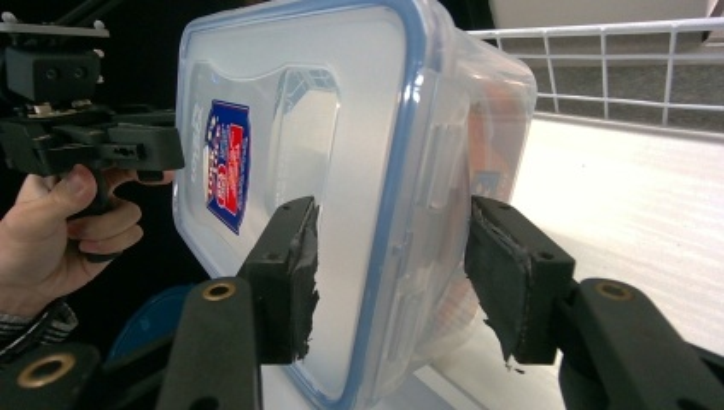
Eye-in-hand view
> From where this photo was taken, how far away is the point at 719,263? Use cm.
28.9 centimetres.
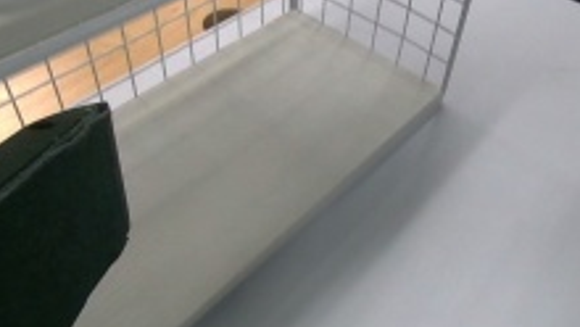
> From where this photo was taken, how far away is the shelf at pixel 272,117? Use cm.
39.6 centimetres.
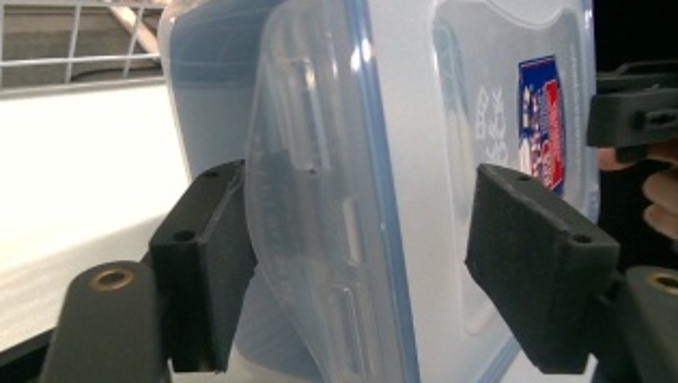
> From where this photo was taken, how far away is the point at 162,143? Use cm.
47.3 centimetres.
